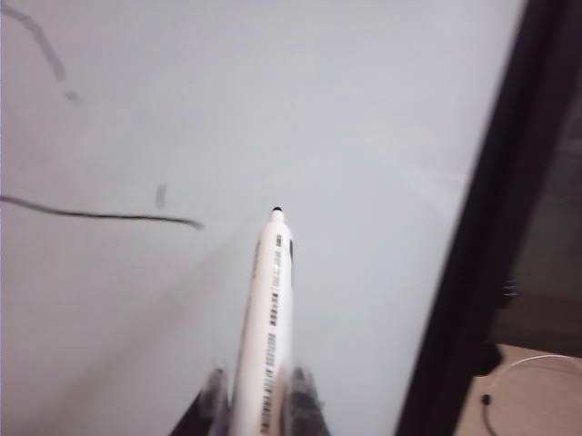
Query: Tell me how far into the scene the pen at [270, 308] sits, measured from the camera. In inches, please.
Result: 4.5
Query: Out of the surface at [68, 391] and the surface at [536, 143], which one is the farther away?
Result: surface at [68, 391]
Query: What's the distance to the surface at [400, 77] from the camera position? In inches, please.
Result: 9.7
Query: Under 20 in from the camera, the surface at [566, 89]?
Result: Yes
